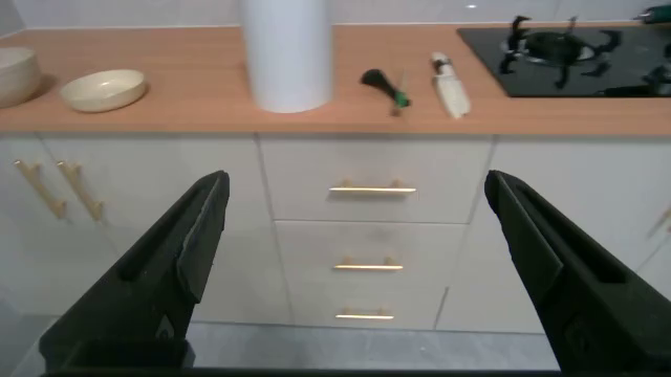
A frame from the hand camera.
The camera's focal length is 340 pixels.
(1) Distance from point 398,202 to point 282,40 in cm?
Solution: 33.8 cm.
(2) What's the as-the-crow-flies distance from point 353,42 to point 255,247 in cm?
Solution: 52.4 cm.
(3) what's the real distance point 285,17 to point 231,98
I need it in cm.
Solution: 18.4 cm.
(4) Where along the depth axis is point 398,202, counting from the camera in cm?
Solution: 62.7 cm.
